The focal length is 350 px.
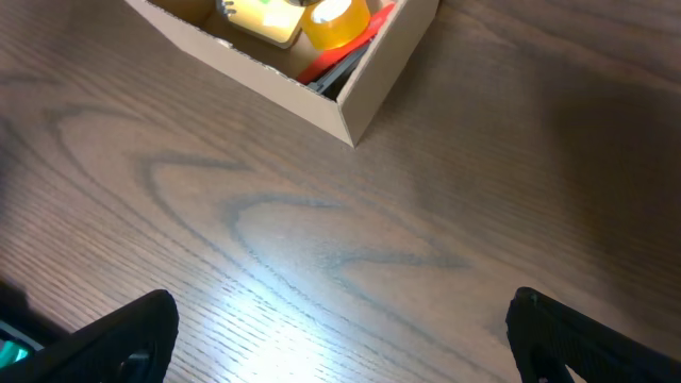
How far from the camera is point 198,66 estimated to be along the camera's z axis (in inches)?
12.46

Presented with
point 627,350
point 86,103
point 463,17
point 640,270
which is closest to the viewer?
point 627,350

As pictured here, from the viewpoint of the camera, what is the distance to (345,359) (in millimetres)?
272

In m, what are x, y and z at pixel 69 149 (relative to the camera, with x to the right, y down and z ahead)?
(-0.255, -0.039, 0.326)

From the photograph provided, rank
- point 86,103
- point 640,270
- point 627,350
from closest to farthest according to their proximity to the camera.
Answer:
point 627,350
point 640,270
point 86,103

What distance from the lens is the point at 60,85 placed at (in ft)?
1.099

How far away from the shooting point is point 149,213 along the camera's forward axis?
30.8 cm

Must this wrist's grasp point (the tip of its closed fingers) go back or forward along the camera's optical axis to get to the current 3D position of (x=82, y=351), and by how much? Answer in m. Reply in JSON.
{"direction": "back", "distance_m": 0.030}

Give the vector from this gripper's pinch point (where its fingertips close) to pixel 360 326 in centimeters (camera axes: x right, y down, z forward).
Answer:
(1.8, 7.3, 17.8)

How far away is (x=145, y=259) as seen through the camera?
0.997 feet

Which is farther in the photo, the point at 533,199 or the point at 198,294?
the point at 198,294

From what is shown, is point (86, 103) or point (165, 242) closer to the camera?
point (165, 242)

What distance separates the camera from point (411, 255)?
274 mm

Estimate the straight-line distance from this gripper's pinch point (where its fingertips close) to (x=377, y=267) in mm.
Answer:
187

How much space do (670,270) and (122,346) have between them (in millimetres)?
338

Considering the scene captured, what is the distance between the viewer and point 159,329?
0.089m

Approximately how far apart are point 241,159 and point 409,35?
0.554 ft

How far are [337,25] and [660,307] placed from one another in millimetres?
313

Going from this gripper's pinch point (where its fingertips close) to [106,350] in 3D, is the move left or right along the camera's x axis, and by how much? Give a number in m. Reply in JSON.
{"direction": "left", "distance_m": 0.048}

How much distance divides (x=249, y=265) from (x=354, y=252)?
0.294 feet

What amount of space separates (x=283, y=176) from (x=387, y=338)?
156 mm

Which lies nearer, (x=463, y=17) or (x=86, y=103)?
(x=463, y=17)

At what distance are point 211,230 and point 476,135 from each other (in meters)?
0.236

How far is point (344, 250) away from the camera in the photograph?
28.1 cm

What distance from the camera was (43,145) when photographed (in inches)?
13.01

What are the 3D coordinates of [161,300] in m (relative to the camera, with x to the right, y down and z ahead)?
(-0.046, 0.029, 0.090)

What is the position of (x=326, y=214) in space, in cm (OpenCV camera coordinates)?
(-0.9, 2.0, 28.7)
